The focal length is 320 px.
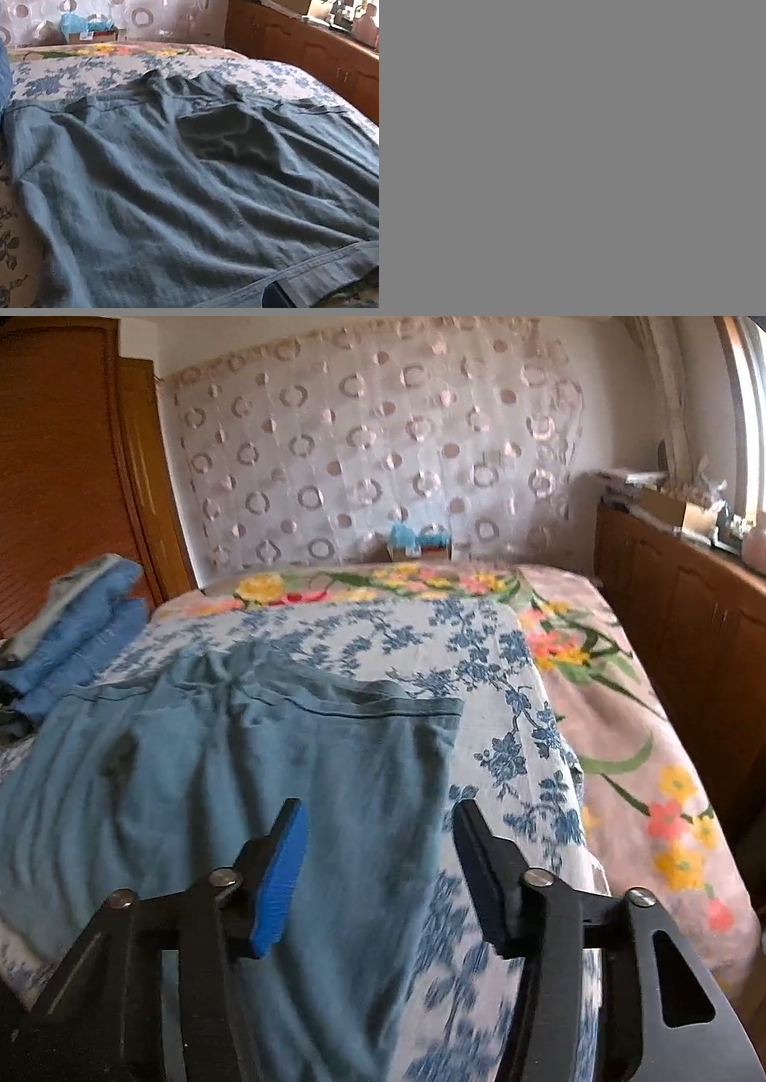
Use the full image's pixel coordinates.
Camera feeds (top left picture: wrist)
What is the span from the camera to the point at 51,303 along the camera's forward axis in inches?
5.01

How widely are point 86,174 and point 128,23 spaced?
204.6 centimetres

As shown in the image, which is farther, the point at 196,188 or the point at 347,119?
the point at 347,119

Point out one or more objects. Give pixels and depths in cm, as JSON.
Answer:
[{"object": "pants", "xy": [187, 209], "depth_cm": 21.6}]

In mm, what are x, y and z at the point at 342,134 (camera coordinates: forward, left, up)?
(380, -196, 29)

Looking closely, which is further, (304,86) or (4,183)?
(304,86)

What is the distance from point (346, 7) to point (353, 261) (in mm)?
2019

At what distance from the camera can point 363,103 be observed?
139.8 cm

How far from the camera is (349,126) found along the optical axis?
403 mm

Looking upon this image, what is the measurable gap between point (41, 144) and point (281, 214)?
190 millimetres

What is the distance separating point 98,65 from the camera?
17.08 inches

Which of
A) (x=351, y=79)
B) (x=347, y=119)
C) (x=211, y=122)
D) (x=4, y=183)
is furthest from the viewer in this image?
(x=351, y=79)

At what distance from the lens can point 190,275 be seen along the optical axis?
17.4cm

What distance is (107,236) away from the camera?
186mm

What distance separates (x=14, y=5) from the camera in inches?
64.84

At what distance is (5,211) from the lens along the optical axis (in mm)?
190

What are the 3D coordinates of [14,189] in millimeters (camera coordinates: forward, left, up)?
(202, 121, -23)

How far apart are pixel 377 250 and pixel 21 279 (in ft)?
0.82
